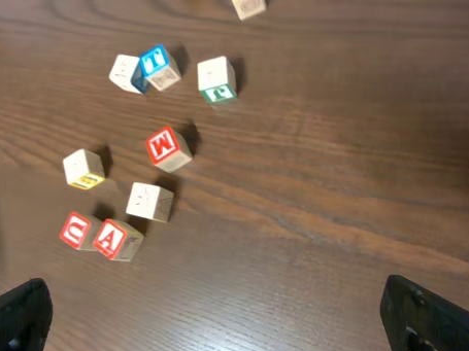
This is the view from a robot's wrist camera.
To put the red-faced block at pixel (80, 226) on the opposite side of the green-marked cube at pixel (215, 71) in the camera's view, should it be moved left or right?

Right

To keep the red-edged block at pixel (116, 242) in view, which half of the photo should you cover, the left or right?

Right

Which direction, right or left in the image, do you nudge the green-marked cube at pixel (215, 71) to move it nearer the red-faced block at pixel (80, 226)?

Left

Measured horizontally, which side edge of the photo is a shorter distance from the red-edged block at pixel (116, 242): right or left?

Left

